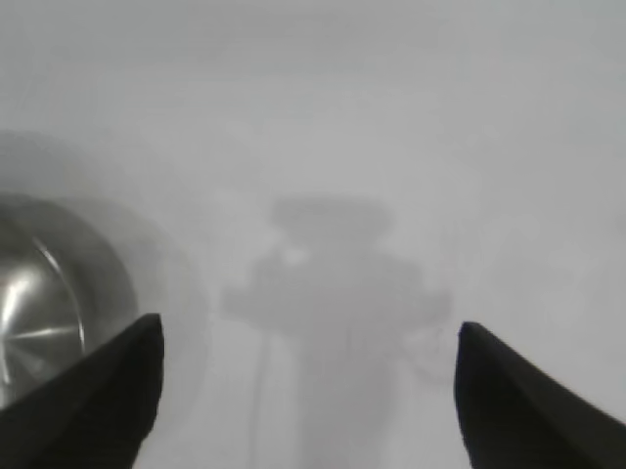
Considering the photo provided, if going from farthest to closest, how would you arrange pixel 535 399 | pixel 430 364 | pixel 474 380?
1. pixel 430 364
2. pixel 474 380
3. pixel 535 399

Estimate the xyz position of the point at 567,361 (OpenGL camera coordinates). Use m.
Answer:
(0.201, -0.110, -0.405)

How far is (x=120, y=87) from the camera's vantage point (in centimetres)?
44.5

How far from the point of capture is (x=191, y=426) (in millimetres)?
410

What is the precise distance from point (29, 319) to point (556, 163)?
1.493ft

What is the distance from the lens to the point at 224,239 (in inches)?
16.75

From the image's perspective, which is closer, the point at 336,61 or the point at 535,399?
the point at 535,399

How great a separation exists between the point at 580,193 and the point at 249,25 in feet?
1.041

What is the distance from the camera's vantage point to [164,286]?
1.387ft

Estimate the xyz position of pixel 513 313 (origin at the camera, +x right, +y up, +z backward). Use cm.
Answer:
(16.0, -7.3, -41.1)

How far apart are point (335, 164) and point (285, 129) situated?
2.10 inches

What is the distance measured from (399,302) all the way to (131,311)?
0.732 ft

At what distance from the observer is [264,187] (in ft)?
1.408

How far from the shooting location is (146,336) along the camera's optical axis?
0.107 metres

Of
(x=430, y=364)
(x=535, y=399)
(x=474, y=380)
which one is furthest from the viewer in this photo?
(x=430, y=364)

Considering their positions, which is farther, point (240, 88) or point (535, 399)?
point (240, 88)

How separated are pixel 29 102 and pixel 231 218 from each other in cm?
20.8

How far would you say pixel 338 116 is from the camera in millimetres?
434

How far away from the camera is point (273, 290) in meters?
0.419

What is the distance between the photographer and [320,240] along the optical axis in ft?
1.386

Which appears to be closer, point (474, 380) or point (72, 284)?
point (474, 380)

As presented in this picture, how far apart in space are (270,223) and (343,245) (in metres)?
0.065

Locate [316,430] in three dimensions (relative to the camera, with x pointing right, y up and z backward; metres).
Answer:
(0.000, -0.167, -0.406)
